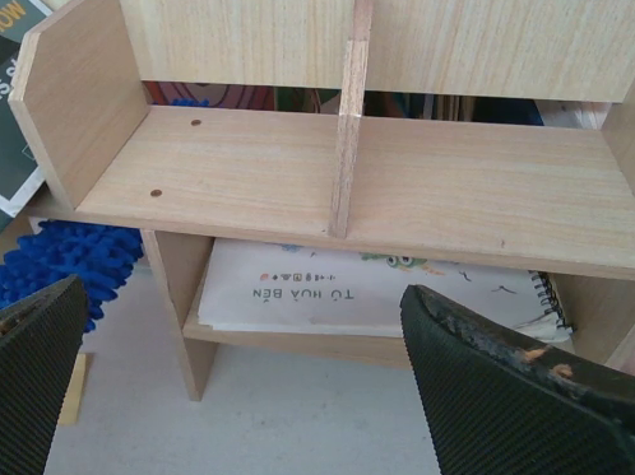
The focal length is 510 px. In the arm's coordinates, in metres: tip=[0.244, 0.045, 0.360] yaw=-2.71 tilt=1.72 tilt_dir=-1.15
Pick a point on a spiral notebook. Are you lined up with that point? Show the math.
Spiral notebook: pixel (263, 285)
Going straight down, the gripper lands at: (261, 455)
Error right in the image ≈ -0.002 m
Error up in the image ≈ 0.196 m
Image right, in the arm's axes = (cos(yaw), sin(yaw)) = (cos(-2.71), sin(-2.71)) = (-0.908, -0.418)
Image up, in the arm's axes = (-sin(yaw), cos(yaw)) = (0.418, -0.908)
Move = error right × image right + error up × image up = -0.002 × (-0.908, -0.418) + 0.196 × (0.418, -0.908) = (0.084, -0.177) m
New position = tip + move = (0.244, 0.045) + (0.084, -0.177) = (0.328, -0.132) m
Length of the move = √(0.084² + (-0.177)²) = 0.196 m
Lined up (within 0.02 m)? 0.196 ≥ 0.02, so no
